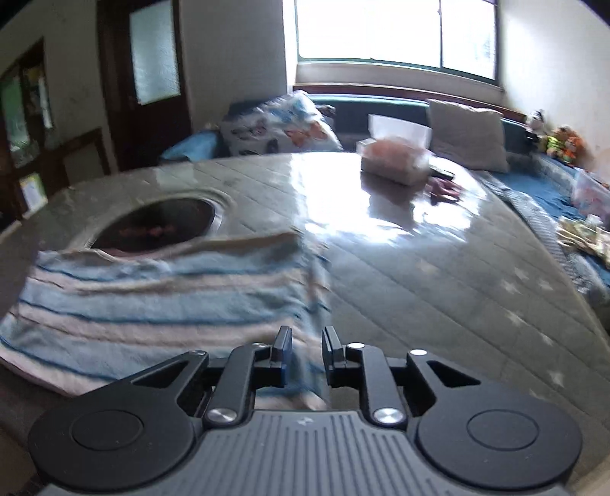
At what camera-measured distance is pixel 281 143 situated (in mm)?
1480

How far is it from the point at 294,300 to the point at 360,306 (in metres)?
0.061

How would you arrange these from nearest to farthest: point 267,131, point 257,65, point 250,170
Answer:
point 250,170 → point 267,131 → point 257,65

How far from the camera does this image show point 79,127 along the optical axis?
181.3 centimetres

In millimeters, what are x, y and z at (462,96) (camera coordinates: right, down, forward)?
(1486, -1582, 2034)

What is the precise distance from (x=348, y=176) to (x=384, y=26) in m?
2.527

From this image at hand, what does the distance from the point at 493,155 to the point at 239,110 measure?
5.877ft

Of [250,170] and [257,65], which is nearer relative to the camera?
[250,170]

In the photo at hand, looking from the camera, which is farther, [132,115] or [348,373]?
[132,115]

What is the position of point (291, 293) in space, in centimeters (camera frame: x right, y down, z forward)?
(-1.1, 2.5, 24.0)

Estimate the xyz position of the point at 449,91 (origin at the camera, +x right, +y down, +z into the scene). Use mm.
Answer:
(1346, -1607, 2028)

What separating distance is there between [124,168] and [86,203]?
7.043ft

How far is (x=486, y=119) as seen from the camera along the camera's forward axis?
1442 mm

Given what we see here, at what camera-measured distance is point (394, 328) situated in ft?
0.743

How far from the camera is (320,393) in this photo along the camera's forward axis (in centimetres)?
17.7

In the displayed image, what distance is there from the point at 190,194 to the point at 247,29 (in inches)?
71.65

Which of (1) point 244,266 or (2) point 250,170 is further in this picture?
(2) point 250,170

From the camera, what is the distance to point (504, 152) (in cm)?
149.8

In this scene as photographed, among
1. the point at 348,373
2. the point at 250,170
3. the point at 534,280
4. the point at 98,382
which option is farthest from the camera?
the point at 250,170

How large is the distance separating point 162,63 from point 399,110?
2070mm

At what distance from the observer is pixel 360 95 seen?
1.788 meters

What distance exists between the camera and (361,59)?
6.854 feet

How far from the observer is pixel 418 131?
44.1 cm
